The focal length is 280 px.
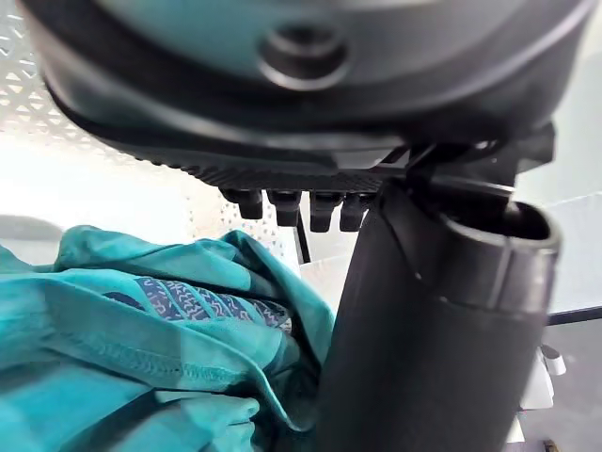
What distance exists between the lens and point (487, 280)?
5.0cm

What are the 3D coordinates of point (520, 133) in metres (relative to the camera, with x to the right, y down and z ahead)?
(0.043, -0.023, 0.059)

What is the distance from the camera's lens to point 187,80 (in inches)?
2.03

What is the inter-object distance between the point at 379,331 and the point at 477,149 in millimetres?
46

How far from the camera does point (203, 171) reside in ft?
0.247

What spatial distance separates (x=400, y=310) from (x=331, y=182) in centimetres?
3.9

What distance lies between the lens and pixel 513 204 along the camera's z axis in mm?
63

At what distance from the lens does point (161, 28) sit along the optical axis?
0.042m

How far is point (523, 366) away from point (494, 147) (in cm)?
4.7

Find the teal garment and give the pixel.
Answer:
[142, 329]

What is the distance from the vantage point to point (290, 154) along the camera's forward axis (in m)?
0.065

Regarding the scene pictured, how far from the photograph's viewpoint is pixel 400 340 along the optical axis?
62 millimetres

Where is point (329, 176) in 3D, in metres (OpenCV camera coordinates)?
(0.004, -0.018, 0.076)

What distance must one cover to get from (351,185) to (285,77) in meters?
0.036

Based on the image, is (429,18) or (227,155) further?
(227,155)

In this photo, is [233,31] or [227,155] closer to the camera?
[233,31]

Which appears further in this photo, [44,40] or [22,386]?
[22,386]

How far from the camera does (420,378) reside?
61 millimetres
